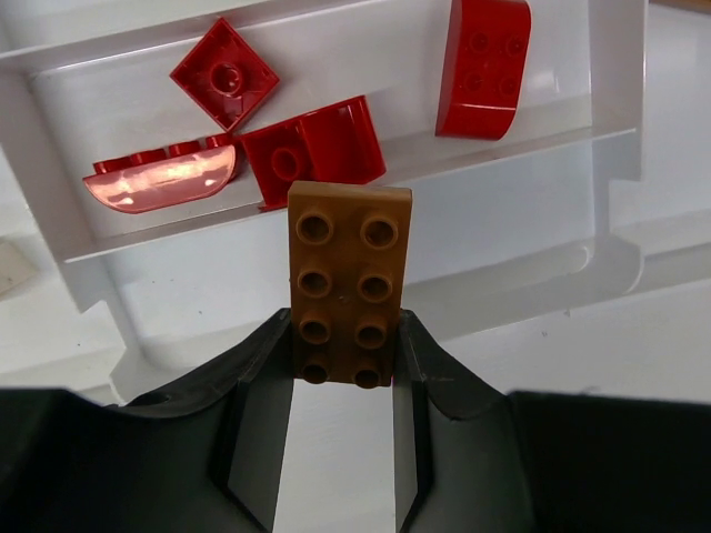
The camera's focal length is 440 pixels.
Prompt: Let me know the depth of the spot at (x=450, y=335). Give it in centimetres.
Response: Depth: 25.6 cm.

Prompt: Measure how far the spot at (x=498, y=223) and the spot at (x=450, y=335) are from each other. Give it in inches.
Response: Looks like 2.8 in.

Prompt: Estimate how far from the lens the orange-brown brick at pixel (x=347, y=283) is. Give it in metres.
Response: Depth: 0.122 m.

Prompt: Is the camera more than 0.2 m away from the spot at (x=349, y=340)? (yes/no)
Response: no

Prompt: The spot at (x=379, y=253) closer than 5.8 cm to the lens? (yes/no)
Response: no

